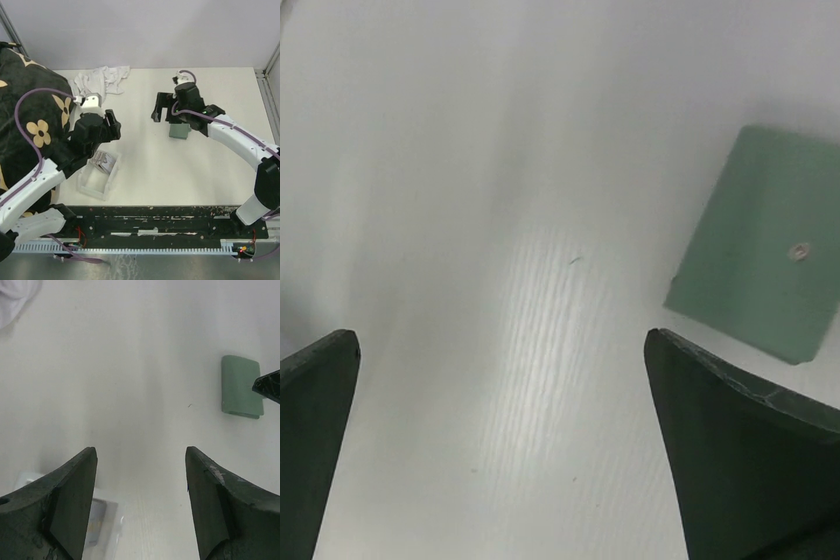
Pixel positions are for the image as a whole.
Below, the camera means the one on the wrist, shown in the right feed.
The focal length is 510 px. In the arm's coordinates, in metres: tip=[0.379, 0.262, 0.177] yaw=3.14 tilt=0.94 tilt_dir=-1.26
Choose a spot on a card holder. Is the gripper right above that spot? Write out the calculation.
Card holder: at (777, 240)
Going straight down, the gripper lands at: (609, 308)
Offset right in the image ≈ 0.088 m
Offset up in the image ≈ 0.037 m
Image right, in the arm's axes = (cos(yaw), sin(yaw)) = (cos(3.14), sin(3.14)) = (-1.000, 0.002)
Image up, in the arm's axes = (-sin(yaw), cos(yaw)) = (-0.002, -1.000)
Move = offset right × image right + offset up × image up = 0.088 × (-1.000, 0.002) + 0.037 × (-0.002, -1.000) = (-0.088, -0.037) m
Goal = tip + move = (0.379, 0.262) + (-0.088, -0.037) = (0.291, 0.225) m
Length of the move = √((-0.088)² + (-0.037)²) = 0.095 m
Lined up (within 0.02 m)? 0.095 ≥ 0.02, so no
